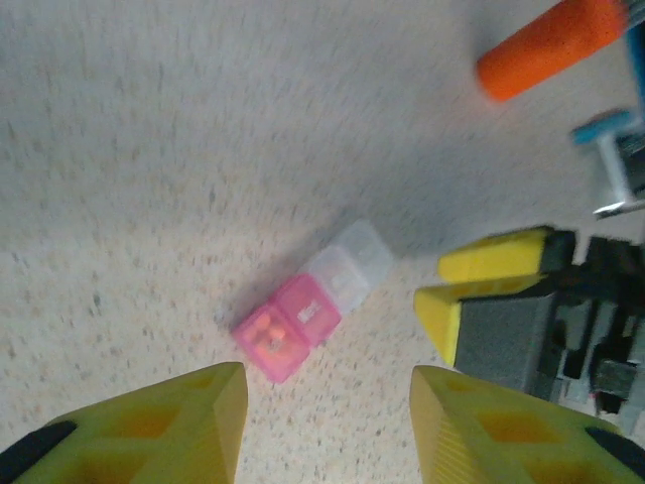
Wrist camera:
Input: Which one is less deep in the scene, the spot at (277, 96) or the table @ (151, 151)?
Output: The table @ (151, 151)
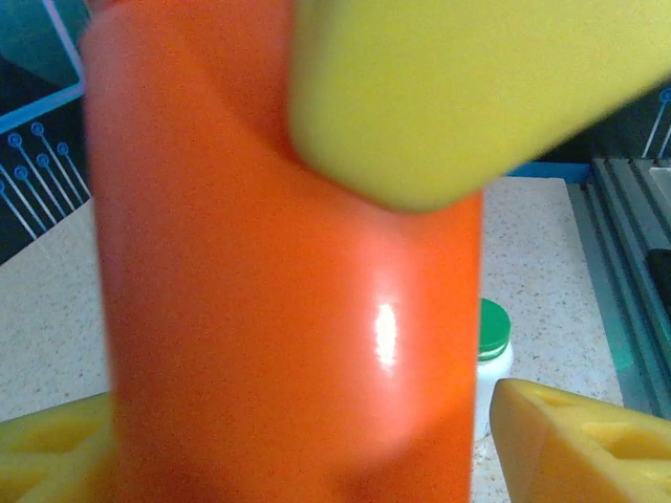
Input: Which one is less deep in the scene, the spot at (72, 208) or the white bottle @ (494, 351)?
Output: The white bottle @ (494, 351)
